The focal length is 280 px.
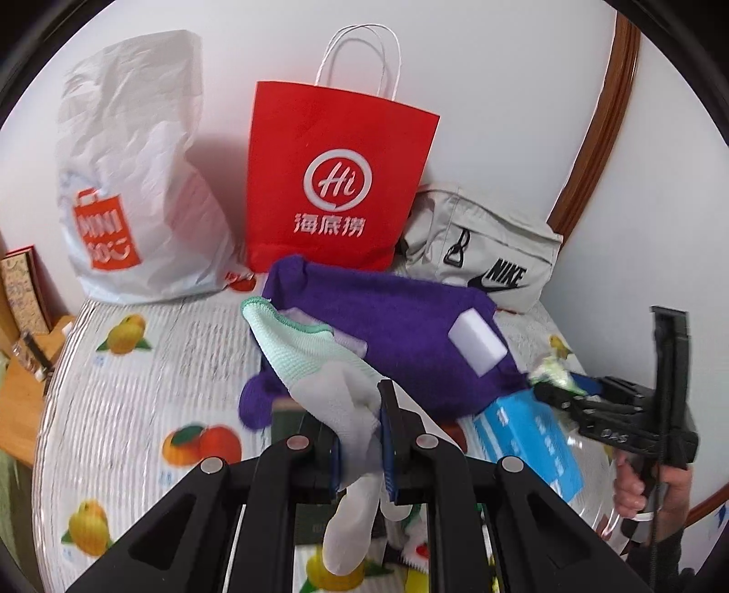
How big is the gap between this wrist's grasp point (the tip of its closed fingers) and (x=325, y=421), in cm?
3.8

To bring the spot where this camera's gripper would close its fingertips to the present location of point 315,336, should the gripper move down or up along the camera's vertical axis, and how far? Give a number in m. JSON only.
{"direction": "up", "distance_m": 0.024}

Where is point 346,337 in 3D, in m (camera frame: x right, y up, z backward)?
(-0.016, -0.025, -0.345)

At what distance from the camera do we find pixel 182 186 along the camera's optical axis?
0.222 meters

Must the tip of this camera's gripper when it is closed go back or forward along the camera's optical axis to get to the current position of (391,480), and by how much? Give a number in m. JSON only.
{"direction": "back", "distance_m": 0.059}

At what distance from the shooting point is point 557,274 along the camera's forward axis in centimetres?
63.2

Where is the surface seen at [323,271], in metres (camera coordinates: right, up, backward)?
(-0.050, 0.063, -0.385)

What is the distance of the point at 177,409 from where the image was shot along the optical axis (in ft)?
0.761

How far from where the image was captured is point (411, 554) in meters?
0.189

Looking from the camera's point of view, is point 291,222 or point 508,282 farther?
point 508,282

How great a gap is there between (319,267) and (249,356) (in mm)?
156

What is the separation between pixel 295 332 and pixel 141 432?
0.221m

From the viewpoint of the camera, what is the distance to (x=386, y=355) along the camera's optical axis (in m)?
0.349

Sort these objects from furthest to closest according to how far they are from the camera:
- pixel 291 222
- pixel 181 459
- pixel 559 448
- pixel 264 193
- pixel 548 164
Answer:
pixel 548 164, pixel 291 222, pixel 264 193, pixel 559 448, pixel 181 459

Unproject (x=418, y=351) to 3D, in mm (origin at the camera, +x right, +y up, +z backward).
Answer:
(78, -47, -367)

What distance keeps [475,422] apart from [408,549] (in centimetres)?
17.4

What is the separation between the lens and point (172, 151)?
0.599 ft

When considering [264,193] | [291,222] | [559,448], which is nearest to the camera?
[559,448]

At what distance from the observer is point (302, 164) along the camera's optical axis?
0.294 m

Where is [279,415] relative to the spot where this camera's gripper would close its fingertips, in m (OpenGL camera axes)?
(-0.063, -0.043, -0.074)

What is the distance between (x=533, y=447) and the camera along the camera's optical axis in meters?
0.235

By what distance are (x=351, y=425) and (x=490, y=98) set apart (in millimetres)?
568

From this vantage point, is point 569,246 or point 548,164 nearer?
point 548,164

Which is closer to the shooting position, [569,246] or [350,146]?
[350,146]

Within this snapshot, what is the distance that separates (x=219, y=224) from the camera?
1.032 feet

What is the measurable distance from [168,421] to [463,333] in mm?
378

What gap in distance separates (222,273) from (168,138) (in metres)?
0.203
